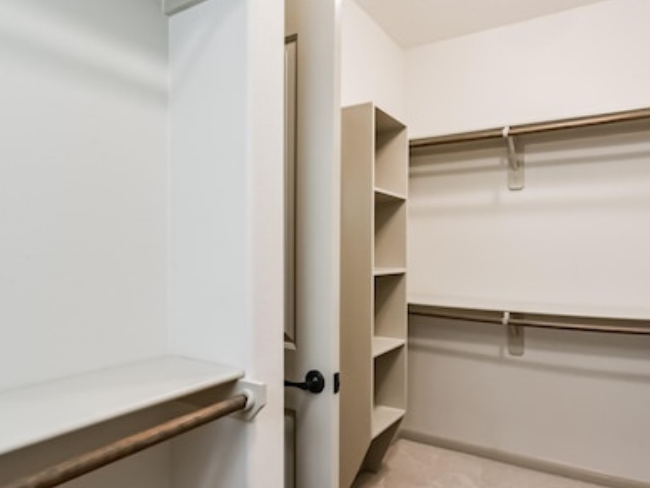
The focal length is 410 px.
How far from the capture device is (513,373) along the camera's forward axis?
7.22ft

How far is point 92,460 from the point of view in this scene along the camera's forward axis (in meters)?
0.71

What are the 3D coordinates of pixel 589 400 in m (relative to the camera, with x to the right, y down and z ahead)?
(1.42, 0.84, 1.97)

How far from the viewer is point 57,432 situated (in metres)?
0.68

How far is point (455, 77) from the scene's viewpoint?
2.46 m

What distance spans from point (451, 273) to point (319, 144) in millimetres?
1537

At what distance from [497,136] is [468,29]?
76cm

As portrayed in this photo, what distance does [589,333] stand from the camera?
1979mm

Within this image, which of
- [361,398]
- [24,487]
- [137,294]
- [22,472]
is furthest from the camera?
[361,398]

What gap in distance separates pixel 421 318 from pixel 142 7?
210cm

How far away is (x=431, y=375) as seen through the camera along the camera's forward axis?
2.50 metres

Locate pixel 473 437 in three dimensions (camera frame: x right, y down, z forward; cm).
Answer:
(90, 115, 231)

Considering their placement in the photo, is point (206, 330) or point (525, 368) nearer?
point (206, 330)

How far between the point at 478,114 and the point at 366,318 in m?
1.47

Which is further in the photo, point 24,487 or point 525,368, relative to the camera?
point 525,368

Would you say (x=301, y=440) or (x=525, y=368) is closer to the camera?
(x=301, y=440)

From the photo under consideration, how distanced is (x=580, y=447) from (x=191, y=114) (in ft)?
7.80

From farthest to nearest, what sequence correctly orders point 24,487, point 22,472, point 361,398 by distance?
1. point 361,398
2. point 22,472
3. point 24,487

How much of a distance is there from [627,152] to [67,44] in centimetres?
229

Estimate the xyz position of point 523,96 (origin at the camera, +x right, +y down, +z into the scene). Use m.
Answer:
(1.17, -0.86, 2.20)

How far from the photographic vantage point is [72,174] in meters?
0.98

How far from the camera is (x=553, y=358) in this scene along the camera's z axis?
2078 mm

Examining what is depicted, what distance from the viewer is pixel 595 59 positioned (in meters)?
1.98
